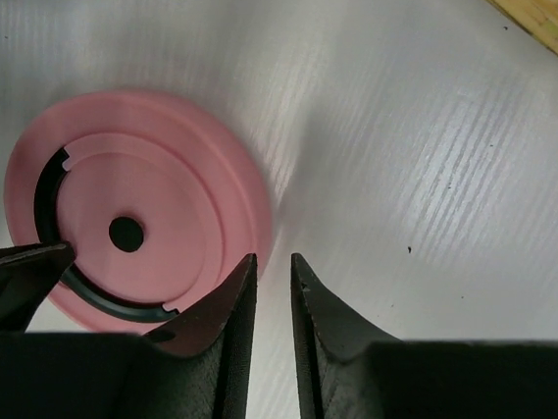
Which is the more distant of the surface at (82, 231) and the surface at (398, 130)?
surface at (82, 231)

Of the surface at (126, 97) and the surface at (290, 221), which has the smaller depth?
surface at (126, 97)

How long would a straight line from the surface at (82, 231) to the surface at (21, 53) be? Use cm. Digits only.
8.4

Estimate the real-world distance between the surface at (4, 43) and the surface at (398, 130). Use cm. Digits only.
17.6

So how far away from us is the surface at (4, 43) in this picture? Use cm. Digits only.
16.9

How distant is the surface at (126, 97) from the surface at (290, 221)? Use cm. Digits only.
8.4

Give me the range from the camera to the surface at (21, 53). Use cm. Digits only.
16.9

